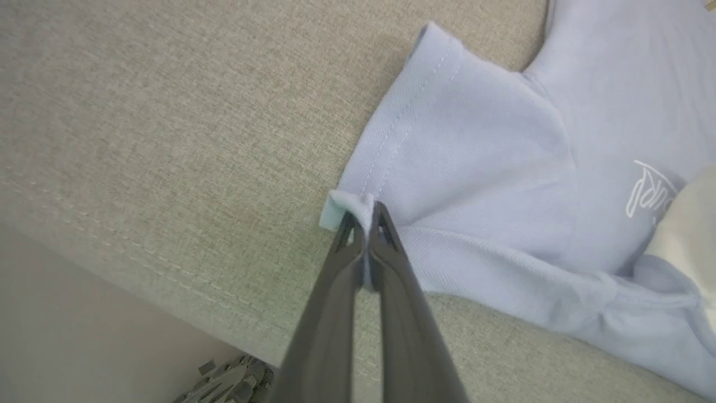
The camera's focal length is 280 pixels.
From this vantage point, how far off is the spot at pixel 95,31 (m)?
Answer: 0.111
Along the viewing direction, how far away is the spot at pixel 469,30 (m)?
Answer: 0.148
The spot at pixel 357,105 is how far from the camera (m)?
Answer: 0.127
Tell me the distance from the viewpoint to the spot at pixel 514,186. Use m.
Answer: 0.125
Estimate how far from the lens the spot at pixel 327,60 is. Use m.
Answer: 0.128
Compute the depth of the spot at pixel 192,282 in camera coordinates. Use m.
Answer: 0.111
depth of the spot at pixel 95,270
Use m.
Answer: 0.106
